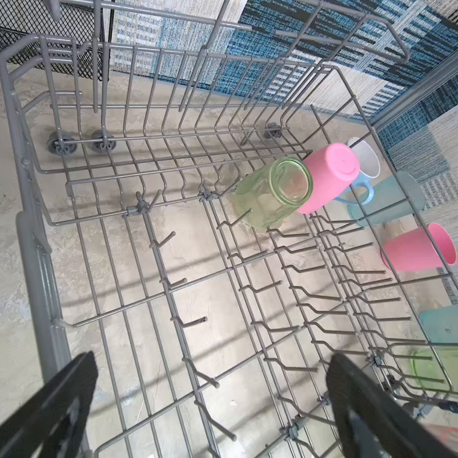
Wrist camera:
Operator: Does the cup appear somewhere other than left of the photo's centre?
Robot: yes
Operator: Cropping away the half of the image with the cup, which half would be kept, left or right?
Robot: left
